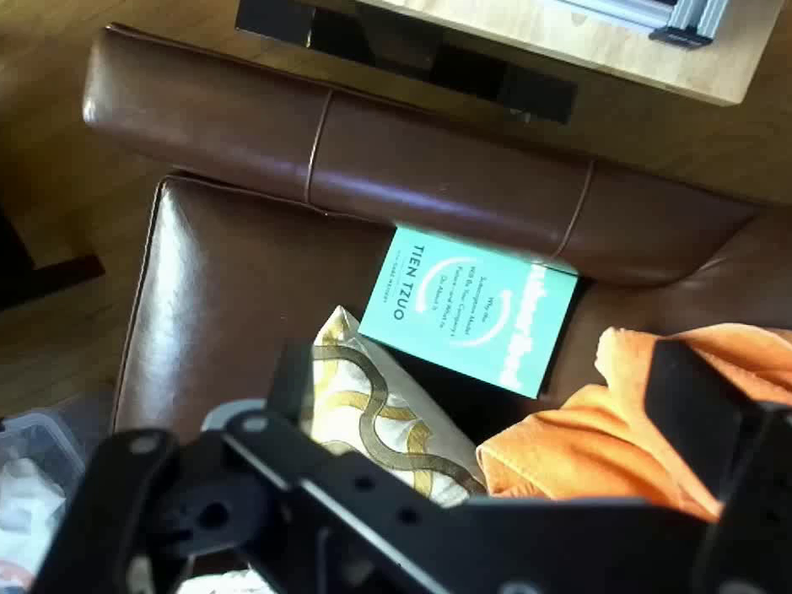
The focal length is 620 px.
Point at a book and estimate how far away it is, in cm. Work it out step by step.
Pixel: (464, 310)
Opposite edges: (378, 271), (558, 337)
Span in pixels = √((558 − 378)² + (337 − 271)²) = 192 px
Real span ≈ 23.4 cm
Depth = focal length × real span ÷ span in pixels = 620 × 23.4 ÷ 192 = 75.6 cm
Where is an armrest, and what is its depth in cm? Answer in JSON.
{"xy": [439, 172], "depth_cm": 62.6}
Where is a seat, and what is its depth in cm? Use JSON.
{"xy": [220, 306], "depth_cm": 83.2}
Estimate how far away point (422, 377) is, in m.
0.779
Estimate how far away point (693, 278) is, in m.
0.629
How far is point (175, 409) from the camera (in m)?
0.856
